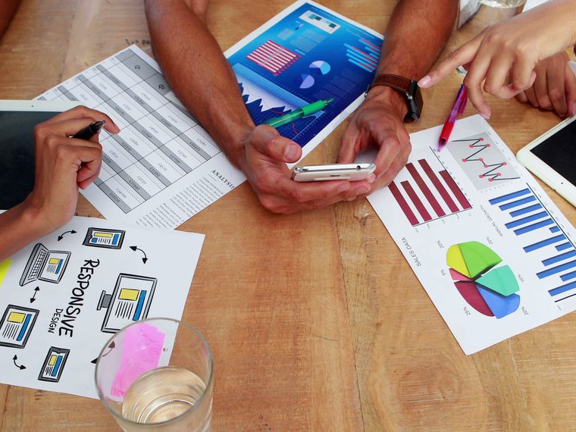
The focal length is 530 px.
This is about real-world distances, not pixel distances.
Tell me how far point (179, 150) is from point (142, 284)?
259 millimetres

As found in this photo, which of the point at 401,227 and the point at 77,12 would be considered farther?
the point at 77,12

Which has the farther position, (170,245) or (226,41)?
(226,41)

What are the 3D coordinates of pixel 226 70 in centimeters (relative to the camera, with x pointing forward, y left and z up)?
(95, 11, 26)

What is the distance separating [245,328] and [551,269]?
17.1 inches

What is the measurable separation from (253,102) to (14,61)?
45cm

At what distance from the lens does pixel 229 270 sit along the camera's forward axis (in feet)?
2.42

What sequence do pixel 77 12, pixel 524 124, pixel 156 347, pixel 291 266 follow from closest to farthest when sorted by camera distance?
1. pixel 156 347
2. pixel 291 266
3. pixel 524 124
4. pixel 77 12

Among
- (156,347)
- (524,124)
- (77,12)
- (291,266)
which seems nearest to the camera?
(156,347)

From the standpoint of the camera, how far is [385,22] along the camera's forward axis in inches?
42.2

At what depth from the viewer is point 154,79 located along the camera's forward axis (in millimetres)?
983

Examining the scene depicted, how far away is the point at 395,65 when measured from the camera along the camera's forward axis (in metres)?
0.96

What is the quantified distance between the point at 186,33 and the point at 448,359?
0.71m

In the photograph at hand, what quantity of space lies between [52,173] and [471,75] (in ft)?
2.09

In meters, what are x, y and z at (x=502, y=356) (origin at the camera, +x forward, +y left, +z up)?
(0.67, -0.27, -0.18)

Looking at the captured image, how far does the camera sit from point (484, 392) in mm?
641

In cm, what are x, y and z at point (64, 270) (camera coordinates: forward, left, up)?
(73, 31, -8)

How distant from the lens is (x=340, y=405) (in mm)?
629

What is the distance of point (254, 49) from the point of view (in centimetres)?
102

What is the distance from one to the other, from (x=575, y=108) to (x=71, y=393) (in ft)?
2.89

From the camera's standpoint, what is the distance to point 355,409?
626 mm

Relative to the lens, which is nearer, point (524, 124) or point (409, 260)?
point (409, 260)

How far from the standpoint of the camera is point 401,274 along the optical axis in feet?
2.42
